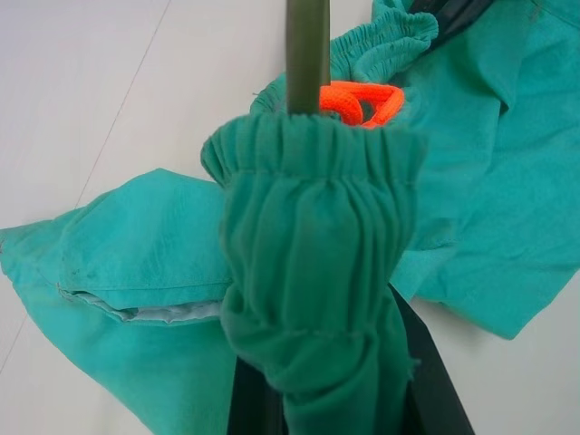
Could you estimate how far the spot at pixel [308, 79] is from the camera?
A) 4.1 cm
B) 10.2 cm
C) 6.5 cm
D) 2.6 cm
C
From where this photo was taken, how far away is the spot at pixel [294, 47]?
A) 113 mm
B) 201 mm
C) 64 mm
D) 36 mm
C
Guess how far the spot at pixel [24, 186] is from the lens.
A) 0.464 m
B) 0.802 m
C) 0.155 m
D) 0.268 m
D
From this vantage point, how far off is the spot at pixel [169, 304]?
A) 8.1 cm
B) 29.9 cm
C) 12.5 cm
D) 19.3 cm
C
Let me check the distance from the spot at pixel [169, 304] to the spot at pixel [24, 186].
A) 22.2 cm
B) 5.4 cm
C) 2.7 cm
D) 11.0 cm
A
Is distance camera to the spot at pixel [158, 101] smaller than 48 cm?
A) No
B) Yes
B
